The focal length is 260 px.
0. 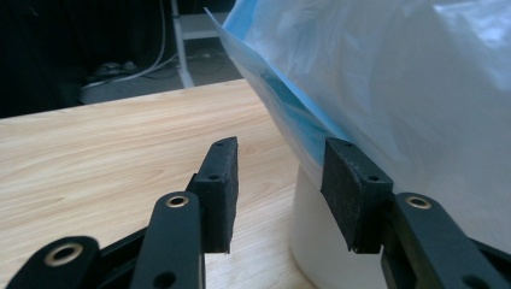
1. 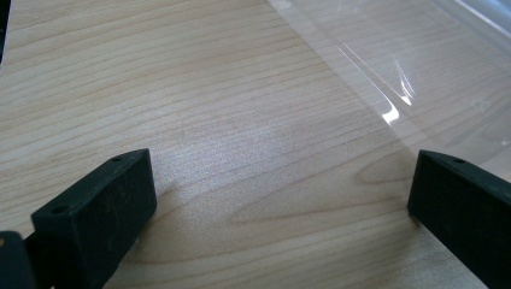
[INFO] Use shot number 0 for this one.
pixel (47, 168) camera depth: 28.7 cm
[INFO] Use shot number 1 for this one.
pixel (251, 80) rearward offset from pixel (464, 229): 5.6 cm
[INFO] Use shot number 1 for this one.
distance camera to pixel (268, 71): 12.5 cm
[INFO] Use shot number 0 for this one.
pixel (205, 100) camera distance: 40.4 cm
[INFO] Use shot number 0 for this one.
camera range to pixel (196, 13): 159.8 cm
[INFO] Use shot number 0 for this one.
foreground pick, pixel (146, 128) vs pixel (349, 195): pixel (349, 195)
